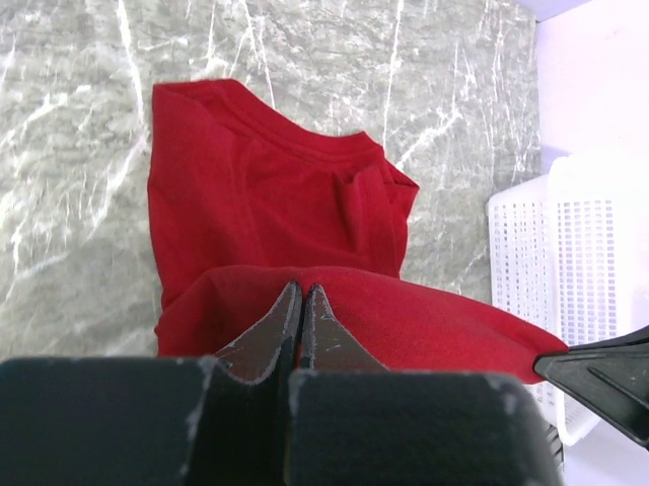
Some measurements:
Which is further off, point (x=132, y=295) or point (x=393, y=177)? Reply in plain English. Point (x=393, y=177) is further.
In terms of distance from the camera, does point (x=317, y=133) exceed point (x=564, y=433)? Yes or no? No.
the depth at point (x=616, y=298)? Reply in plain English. Approximately 61.2 cm.
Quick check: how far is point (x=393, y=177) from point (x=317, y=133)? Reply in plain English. Somewhere around 10.4 cm.
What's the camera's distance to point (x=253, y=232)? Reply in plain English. Maybe 30.9 cm.
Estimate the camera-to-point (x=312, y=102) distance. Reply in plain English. Maybe 36.1 cm.
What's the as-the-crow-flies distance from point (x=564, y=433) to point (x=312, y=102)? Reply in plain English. Straight line: 46.8 cm.
